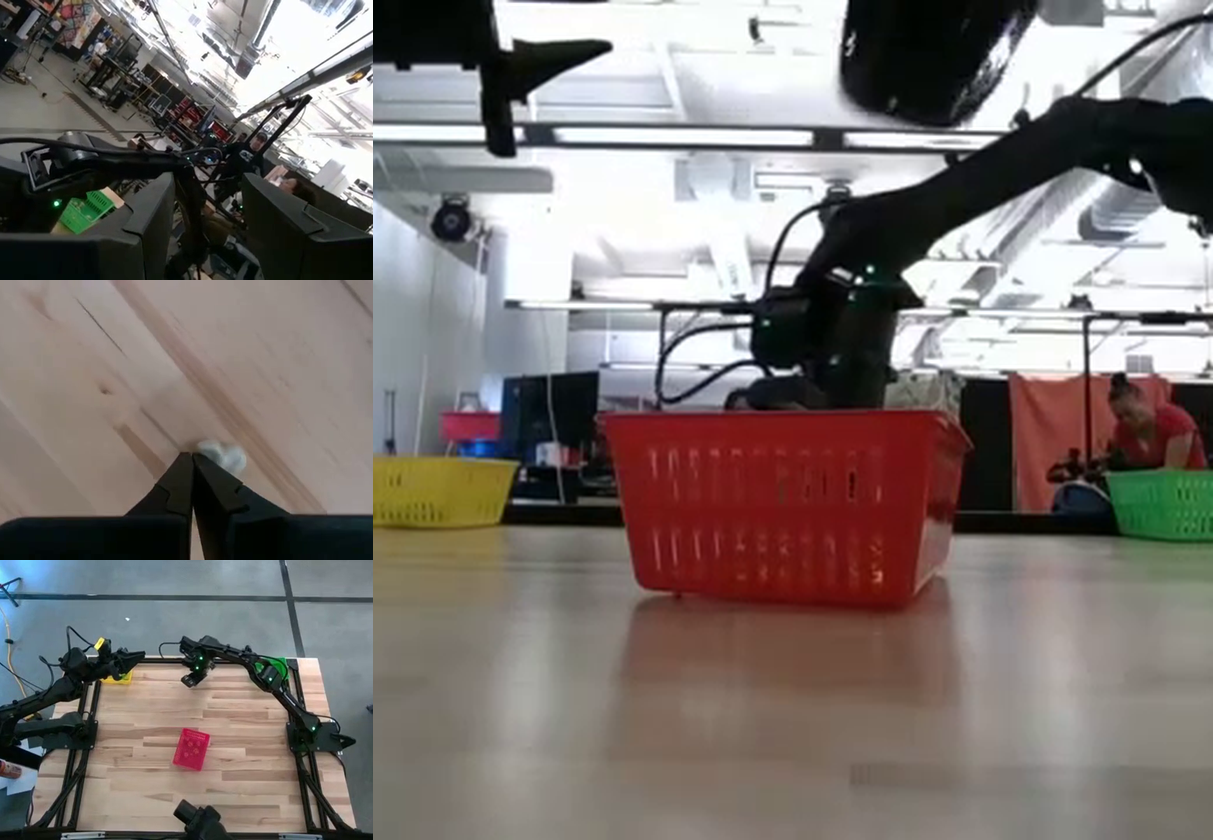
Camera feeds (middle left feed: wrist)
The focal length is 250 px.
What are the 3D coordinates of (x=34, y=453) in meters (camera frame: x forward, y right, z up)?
(0.136, -0.086, -0.019)

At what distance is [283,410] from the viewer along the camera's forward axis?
0.099m

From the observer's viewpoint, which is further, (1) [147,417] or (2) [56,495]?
(2) [56,495]

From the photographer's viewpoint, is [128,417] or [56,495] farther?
[56,495]

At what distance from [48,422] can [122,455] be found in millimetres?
44

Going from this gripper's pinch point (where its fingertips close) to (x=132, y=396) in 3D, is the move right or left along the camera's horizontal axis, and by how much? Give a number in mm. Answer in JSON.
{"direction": "left", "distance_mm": 28}

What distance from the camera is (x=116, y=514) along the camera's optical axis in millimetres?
136

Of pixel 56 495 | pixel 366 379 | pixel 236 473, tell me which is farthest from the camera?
pixel 56 495

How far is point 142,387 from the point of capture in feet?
0.357

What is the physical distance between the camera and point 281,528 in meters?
0.037

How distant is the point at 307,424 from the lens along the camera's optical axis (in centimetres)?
9.9

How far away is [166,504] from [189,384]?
0.180 feet

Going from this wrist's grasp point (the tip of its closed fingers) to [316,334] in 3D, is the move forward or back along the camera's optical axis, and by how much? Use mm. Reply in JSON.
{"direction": "back", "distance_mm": 21}

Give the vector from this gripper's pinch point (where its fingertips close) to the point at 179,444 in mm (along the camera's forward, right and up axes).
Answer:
(4, -7, 7)

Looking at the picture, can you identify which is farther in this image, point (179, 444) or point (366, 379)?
point (179, 444)

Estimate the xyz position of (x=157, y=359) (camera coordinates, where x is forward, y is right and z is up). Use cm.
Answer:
(10.3, -1.2, 2.5)

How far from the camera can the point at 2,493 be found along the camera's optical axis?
15.3 centimetres

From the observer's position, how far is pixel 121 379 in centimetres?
11.0

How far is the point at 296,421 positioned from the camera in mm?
99

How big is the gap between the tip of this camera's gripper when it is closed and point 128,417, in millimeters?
36

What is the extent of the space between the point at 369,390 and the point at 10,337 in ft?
0.503

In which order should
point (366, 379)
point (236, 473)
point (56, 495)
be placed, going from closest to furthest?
point (366, 379), point (236, 473), point (56, 495)

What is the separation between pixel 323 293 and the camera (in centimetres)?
8.4

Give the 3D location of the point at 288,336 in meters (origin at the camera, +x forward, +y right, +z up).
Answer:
(0.090, 0.036, 0.029)

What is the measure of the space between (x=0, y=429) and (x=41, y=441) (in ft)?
0.093

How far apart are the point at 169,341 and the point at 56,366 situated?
57 millimetres

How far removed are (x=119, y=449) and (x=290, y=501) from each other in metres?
0.081
